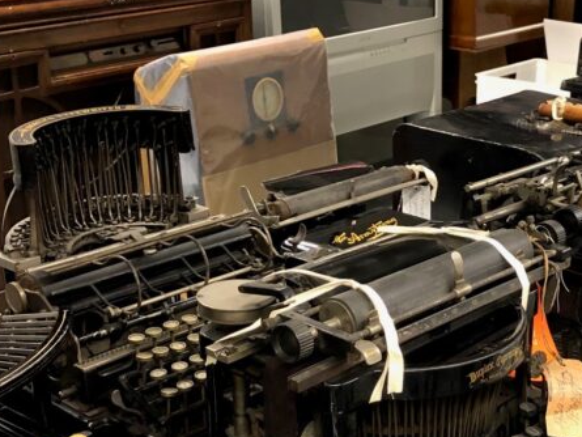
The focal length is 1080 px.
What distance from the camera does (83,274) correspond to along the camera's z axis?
1.76 metres

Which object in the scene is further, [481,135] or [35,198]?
[481,135]

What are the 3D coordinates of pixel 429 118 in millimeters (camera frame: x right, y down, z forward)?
(315, -226, 2456)

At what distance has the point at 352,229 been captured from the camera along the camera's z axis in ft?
6.23

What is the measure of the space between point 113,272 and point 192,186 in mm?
1447

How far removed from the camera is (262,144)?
3437 mm

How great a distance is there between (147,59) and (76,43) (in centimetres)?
27

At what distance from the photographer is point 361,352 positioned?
125cm

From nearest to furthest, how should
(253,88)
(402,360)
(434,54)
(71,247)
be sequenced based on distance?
(402,360)
(71,247)
(253,88)
(434,54)

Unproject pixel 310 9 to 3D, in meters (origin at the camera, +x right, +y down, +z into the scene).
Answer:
(0.08, -0.77, 4.14)

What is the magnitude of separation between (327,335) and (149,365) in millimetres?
451

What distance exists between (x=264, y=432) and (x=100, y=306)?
0.44 meters

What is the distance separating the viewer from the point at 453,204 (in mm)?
2325

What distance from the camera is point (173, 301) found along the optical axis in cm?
181

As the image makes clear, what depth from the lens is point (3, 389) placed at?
53.6 inches

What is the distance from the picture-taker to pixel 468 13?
185 inches

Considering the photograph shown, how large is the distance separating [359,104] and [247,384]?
3.03m

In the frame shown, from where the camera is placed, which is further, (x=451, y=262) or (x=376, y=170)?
(x=376, y=170)

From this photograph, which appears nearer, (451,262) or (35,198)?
(451,262)

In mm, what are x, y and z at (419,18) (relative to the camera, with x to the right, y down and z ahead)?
(534, -820, 4529)

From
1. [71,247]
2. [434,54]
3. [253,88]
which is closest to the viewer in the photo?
[71,247]

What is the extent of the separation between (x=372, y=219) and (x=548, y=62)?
2.33 meters

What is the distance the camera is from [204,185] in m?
3.28
